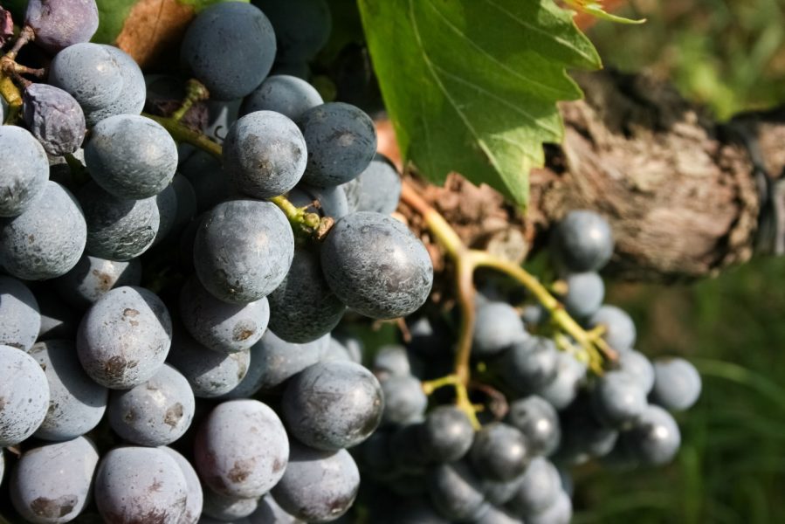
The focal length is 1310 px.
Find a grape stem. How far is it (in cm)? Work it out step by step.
Pixel: (467, 303)
Edge pixels: (401, 191), (598, 373)
Span in pixels = √((598 - 401)² + (373 - 191)²) = 268 px
Real span ≈ 5.2 cm
Distance = focal length · real span / span in pixels = 1310 · 5.2 / 268 = 25.4 cm
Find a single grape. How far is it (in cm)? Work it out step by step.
Pixel: (376, 265)
Edge pixels: (330, 230), (423, 303)
Span in pixels = √((423 - 330)² + (303 - 230)²) = 118 px
Real span ≈ 1.6 cm
Distance = focal length · real span / span in pixels = 1310 · 1.6 / 118 = 17.8 cm
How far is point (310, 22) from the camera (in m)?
0.216
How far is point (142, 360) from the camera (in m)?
0.175
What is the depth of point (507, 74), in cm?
22.6
